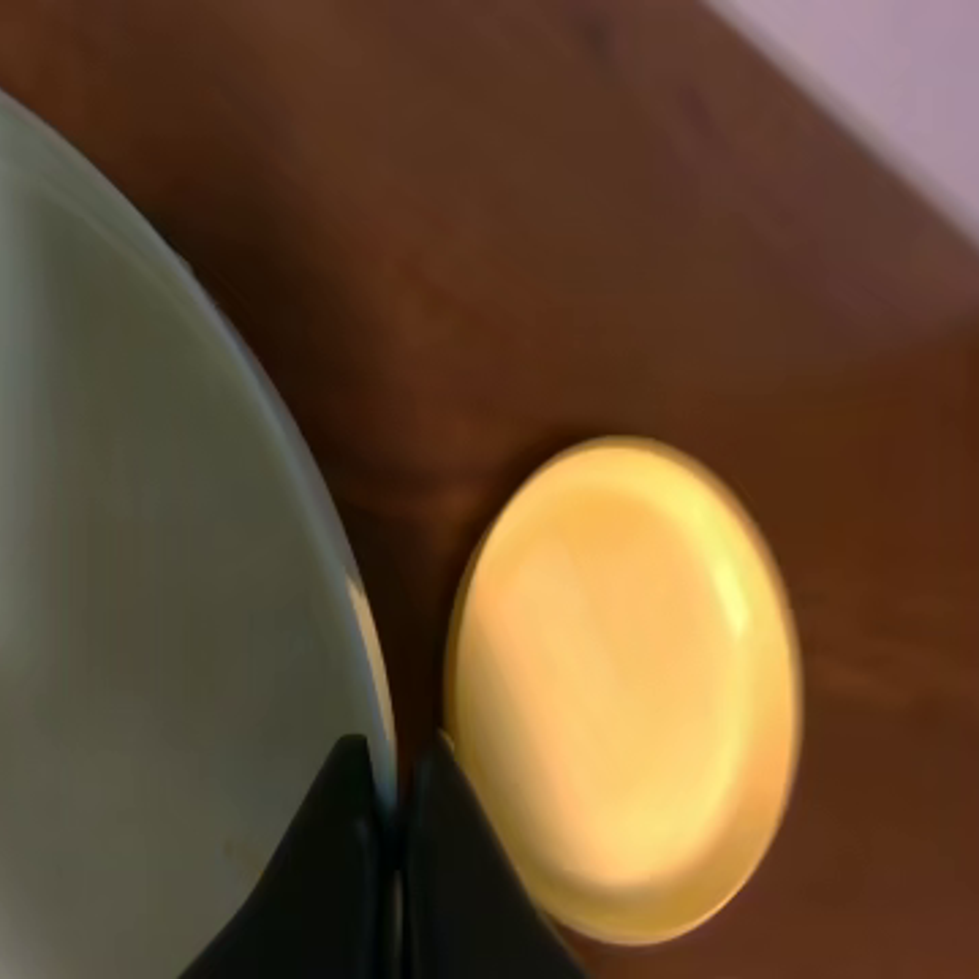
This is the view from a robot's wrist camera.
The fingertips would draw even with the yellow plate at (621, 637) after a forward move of 0.210 metres.
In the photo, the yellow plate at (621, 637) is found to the right of the gripper.
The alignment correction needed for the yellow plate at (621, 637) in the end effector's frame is 0.090 metres to the right and 0.121 metres down.
